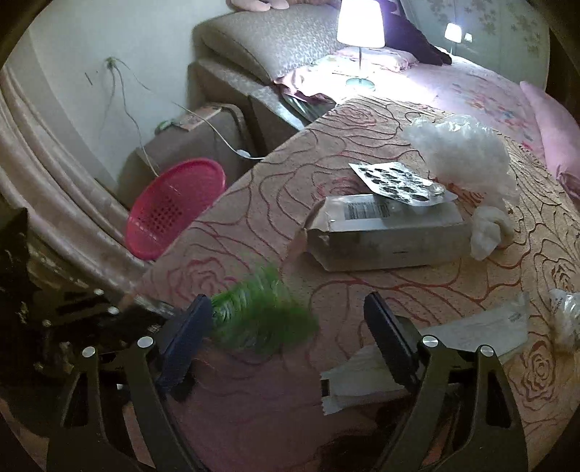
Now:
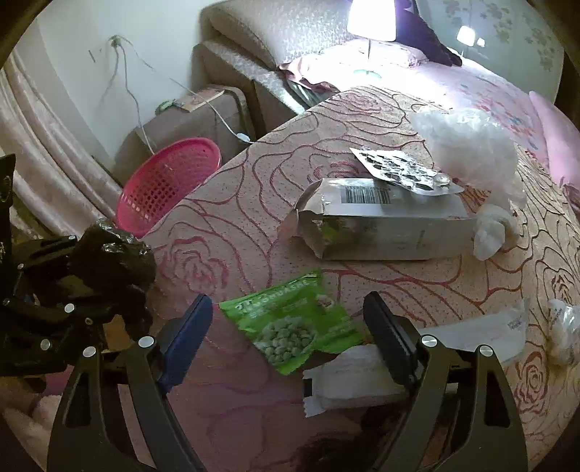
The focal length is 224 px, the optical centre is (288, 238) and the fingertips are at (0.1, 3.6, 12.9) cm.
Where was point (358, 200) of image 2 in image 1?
[360, 215]
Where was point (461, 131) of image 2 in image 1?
[453, 139]
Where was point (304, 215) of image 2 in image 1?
[312, 233]
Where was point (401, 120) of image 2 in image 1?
[396, 130]
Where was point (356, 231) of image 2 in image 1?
[360, 244]
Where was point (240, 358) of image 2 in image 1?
[260, 367]
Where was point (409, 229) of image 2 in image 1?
[409, 238]
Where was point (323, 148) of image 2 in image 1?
[324, 165]
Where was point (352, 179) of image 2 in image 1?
[353, 196]
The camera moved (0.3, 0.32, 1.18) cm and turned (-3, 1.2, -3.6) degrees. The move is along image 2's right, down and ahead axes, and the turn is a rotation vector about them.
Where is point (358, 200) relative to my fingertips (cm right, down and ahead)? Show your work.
In image 1: (360, 215)
Lens distortion: small
With the camera's turn undone = (360, 215) rotated by (3, -1.2, 3.6) degrees = (357, 208)
Shift in y = 208 - 200 = 8 px, too small to triangulate
Estimated depth ~ 11.8 cm
Right of the camera ~ 3.9 cm
Down from the camera ~ -2.1 cm
Offset = (right, down, depth) - fingertips = (3.9, -2.1, 11.8) - (0.1, 3.6, 12.9) = (3.8, -5.7, -1.1) cm
Would the fingertips close on that exact spot? no
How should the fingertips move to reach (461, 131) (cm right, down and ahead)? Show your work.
In image 1: (453, 139)
Lens distortion: too large to triangulate
Estimated depth ~ 11.2 cm
Right of the camera ~ 12.6 cm
Down from the camera ~ -7.8 cm
Offset = (right, down, depth) - fingertips = (12.6, -7.8, 11.2) - (0.1, 3.6, 12.9) = (12.5, -11.4, -1.7) cm
Would the fingertips close on that exact spot? no
